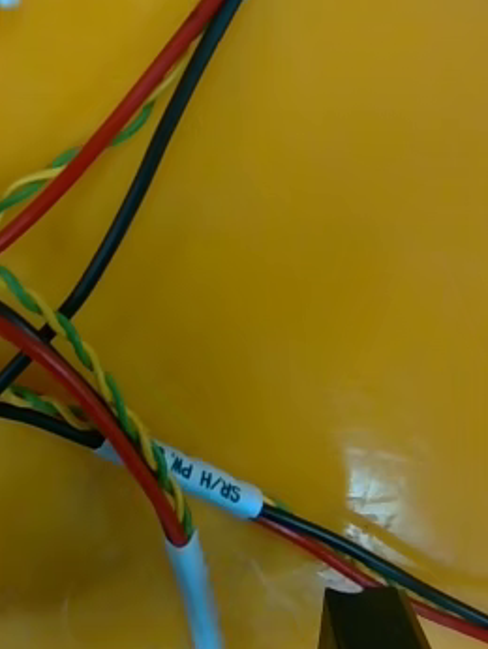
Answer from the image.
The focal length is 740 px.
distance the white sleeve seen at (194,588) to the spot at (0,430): 3 centimeters
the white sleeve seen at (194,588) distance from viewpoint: 11 centimeters
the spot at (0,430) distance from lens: 10 centimeters
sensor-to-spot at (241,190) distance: 9 centimeters
